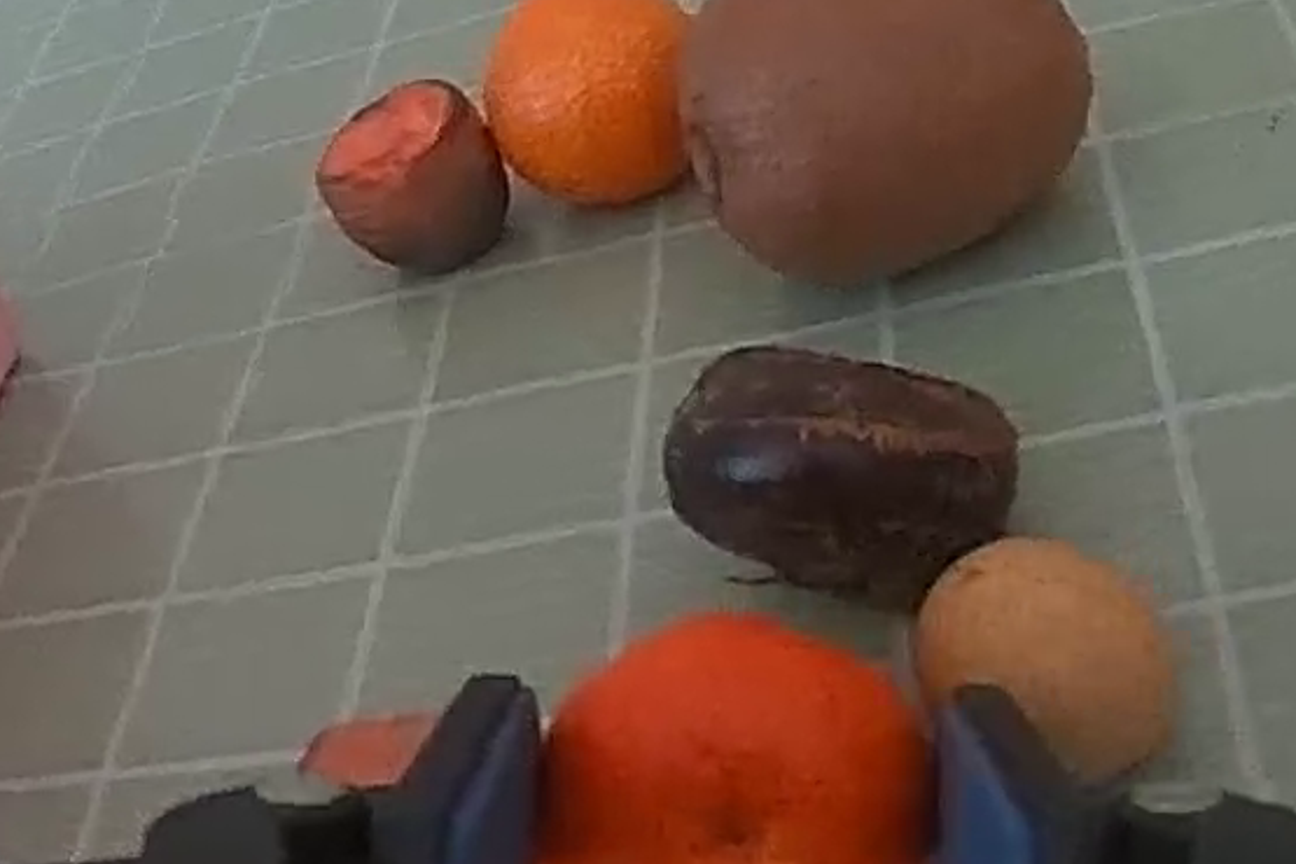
Trimming a strip off just one side edge, which side, right or left, would you crop to cut out the reddish fruit seen at (419, 176) but keep the kiwi seen at (888, 106)?
left
After a horizontal flip of the image, would the dark brown fruit seen at (844, 472) sit on the right side of the reddish fruit seen at (419, 176)?
no
Where would the kiwi seen at (888, 106) land, top or bottom, once the image is given a quarter-turn counterclockwise?
top
If you stood in front of the camera looking at it, would the dark brown fruit seen at (844, 472) be on your right?
no
Measuring in pixels up from the bottom edge of the photo, is the reddish fruit seen at (419, 176) at a greater height than the orange mandarin seen at (736, 816)?
yes
